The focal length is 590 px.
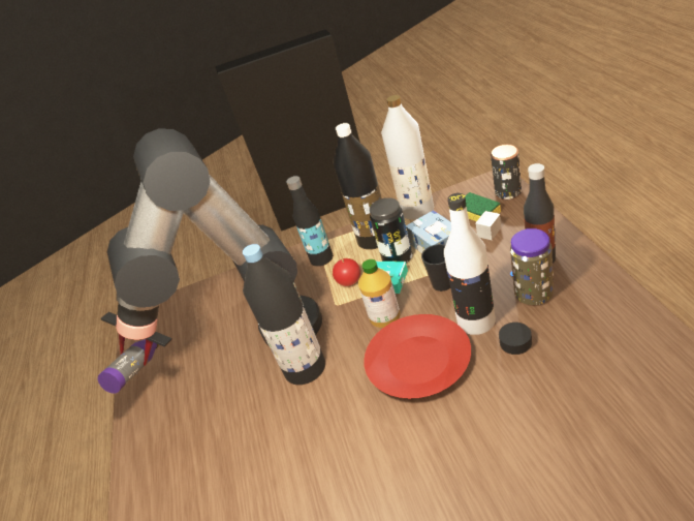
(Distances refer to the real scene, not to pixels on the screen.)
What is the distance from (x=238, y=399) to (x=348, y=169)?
0.537m

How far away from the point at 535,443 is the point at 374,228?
0.576 metres

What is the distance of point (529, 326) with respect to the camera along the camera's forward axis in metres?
1.131

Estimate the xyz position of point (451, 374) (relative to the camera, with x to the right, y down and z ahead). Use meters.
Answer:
(0.192, 0.209, 1.073)

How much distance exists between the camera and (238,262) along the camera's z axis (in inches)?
44.58

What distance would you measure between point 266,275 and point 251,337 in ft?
1.088

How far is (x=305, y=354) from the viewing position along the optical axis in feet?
3.682

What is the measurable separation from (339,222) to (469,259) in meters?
1.805

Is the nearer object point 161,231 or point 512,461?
point 512,461

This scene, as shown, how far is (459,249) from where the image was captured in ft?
3.384

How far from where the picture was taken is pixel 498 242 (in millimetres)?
1342

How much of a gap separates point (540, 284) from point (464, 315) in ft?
0.527

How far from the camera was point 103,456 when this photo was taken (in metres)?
2.082

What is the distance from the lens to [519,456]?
0.933 m

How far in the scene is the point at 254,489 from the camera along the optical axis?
1.015 meters

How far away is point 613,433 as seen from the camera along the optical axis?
920 millimetres

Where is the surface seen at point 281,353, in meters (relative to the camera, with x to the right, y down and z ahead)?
(-0.122, 0.173, 1.111)

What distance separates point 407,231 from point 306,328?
1.335 ft

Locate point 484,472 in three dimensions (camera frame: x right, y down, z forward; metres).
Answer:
(0.219, 0.337, 0.928)
